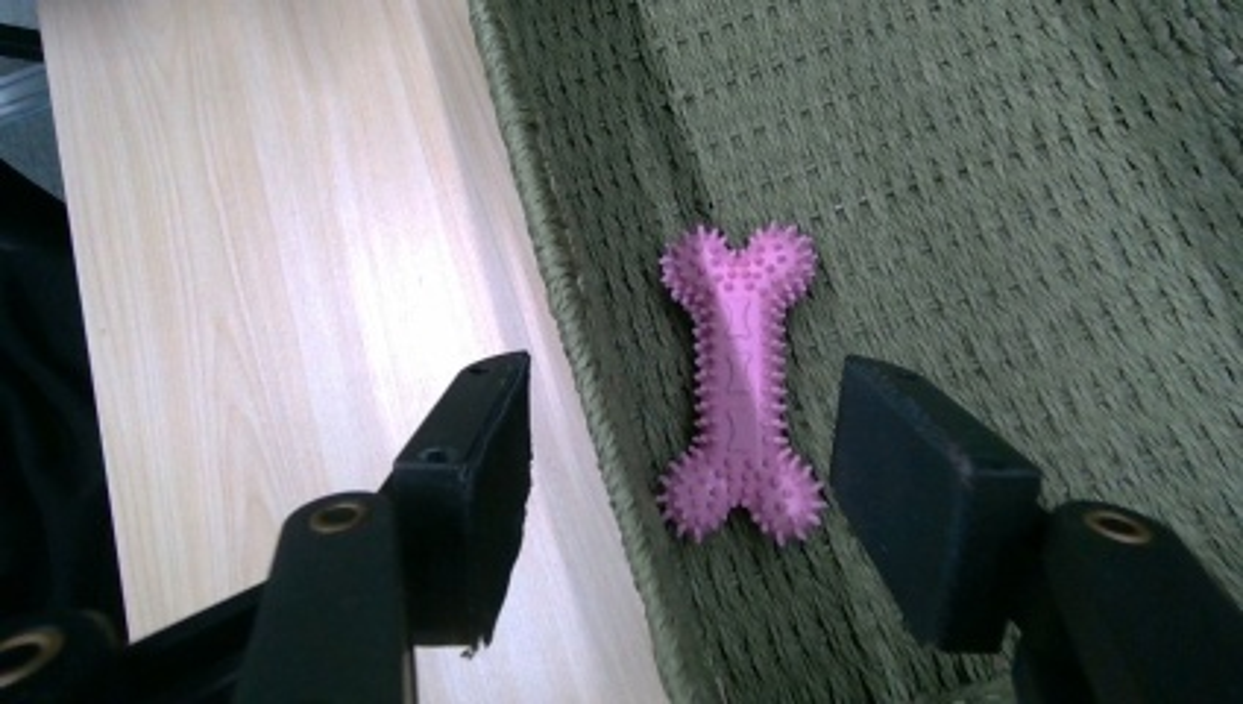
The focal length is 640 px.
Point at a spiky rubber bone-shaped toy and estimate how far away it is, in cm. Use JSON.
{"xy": [740, 467], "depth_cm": 22.4}
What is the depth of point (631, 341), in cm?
26.7
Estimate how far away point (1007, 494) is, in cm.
6.9
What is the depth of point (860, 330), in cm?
25.6
